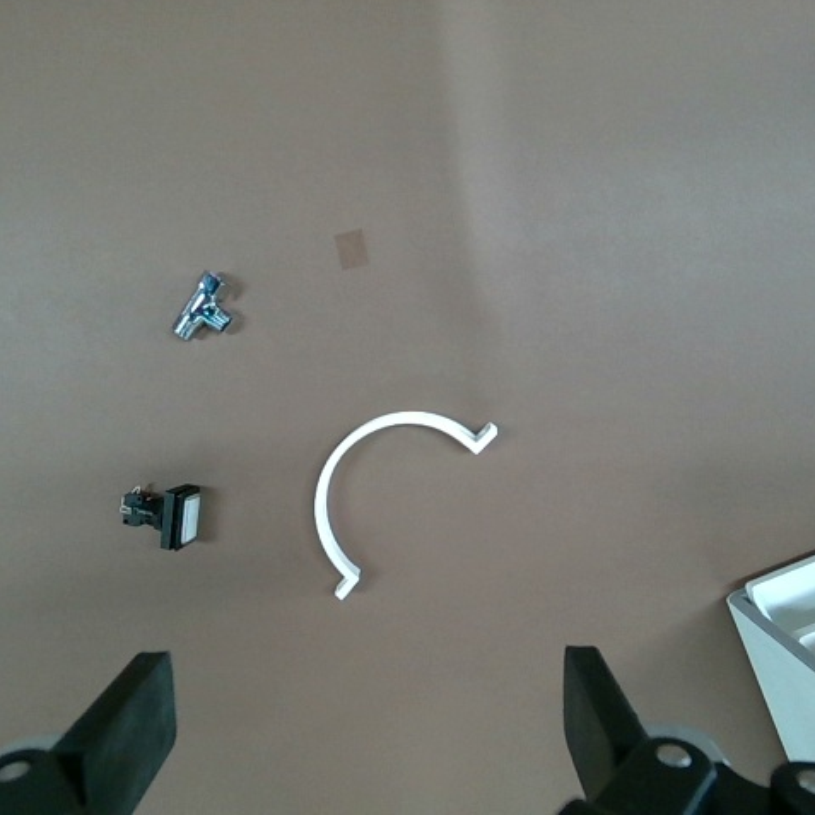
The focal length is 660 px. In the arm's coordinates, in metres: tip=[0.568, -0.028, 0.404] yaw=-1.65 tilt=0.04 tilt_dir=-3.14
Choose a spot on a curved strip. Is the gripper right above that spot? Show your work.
Curved strip: pixel (410, 417)
Spot straight below the gripper: (400, 423)
Gap right in the image ≈ 0.009 m
Gap up in the image ≈ 0.005 m
Image right, in the arm's axes = (cos(yaw), sin(yaw)) = (cos(-1.65), sin(-1.65)) = (-0.079, -0.997)
Image up, in the arm's axes = (-sin(yaw), cos(yaw)) = (0.997, -0.079)
Move = gap right × image right + gap up × image up = 0.009 × (-0.079, -0.997) + 0.005 × (0.997, -0.079) = (0.004, -0.009) m
Target = tip + move = (0.568, -0.028) + (0.004, -0.009) = (0.572, -0.037) m
Length of the move = √(0.004² + (-0.009)²) = 0.010 m
Lined up (within 0.02 m)? 0.010 < 0.02, so yes
